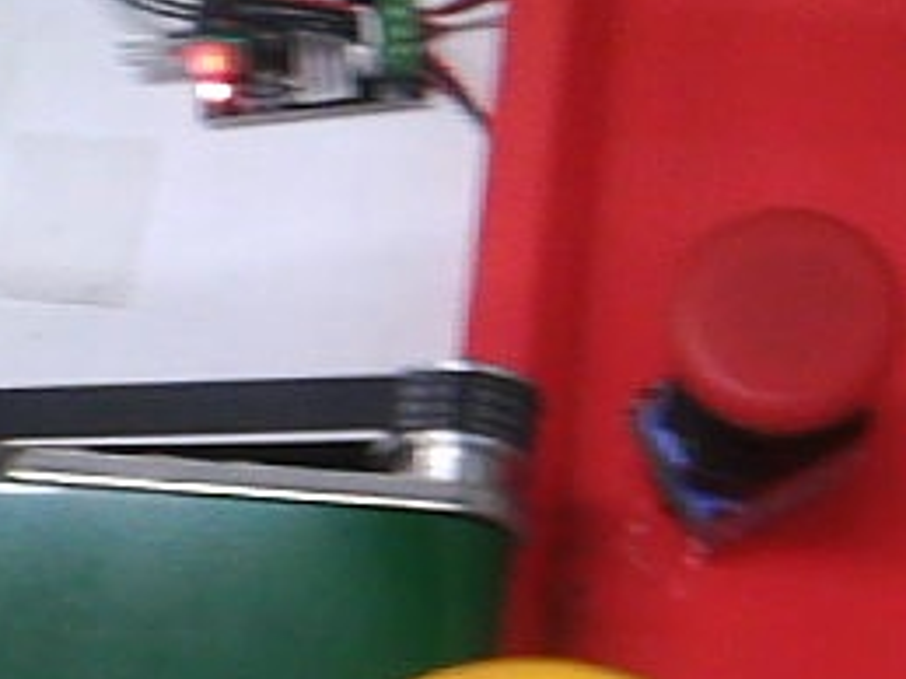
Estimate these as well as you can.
The round red button at (785, 295) is approximately 36 mm in width.
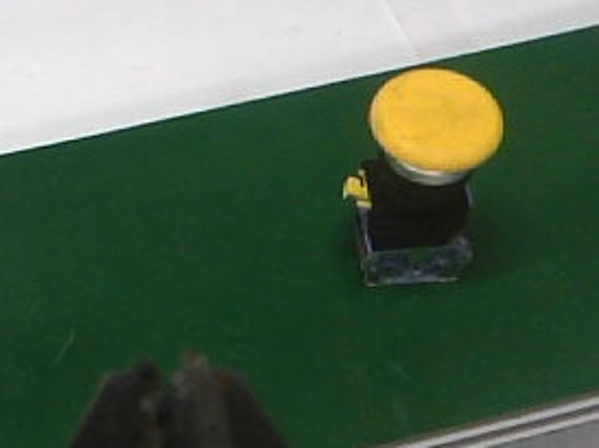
The yellow button at (436, 119) is approximately 38 mm in width.
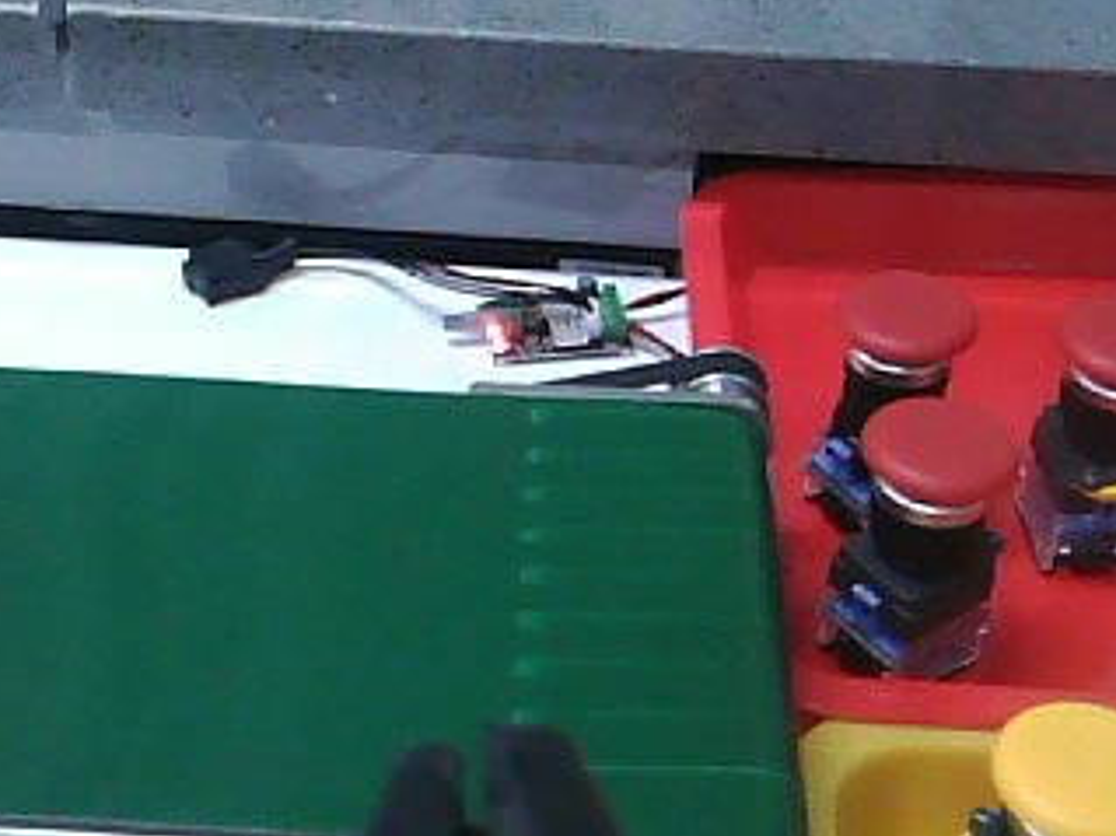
The red button at (907, 320) is approximately 35 mm in width.
